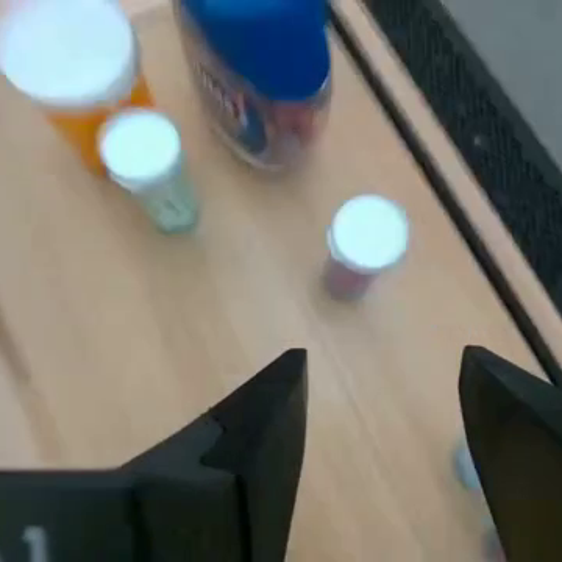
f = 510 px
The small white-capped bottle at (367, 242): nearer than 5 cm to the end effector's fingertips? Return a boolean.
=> False
